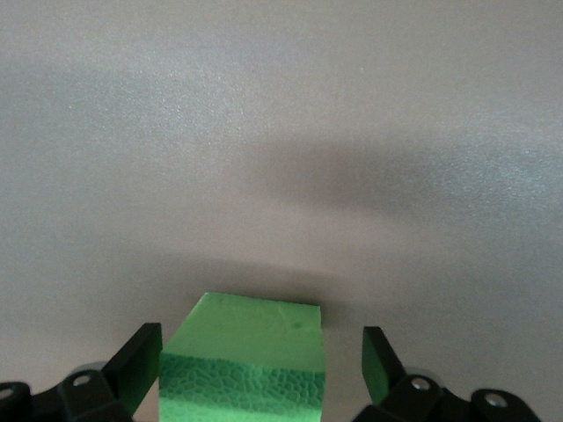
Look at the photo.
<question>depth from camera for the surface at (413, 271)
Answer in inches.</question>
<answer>I'd estimate 6.7 in.</answer>
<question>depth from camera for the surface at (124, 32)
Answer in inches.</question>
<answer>I'd estimate 6.1 in.</answer>
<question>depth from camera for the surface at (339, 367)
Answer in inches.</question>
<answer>I'd estimate 7.2 in.</answer>
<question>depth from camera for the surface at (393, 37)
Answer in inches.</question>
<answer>I'd estimate 5.8 in.</answer>
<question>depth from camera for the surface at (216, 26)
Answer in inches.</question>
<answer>I'd estimate 6.0 in.</answer>
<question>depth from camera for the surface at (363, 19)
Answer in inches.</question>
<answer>I'd estimate 5.8 in.</answer>
